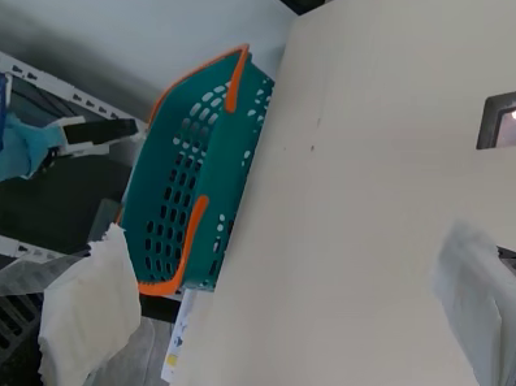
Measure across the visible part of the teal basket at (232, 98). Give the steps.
True size ≈ 38.5 cm
Edge pixels: (155, 294), (225, 53)
Size in the image = √((225 − 155)² + (294 − 53)²) = 251 px
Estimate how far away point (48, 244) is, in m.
1.177
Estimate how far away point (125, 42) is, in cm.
108.6
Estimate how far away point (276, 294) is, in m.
0.599
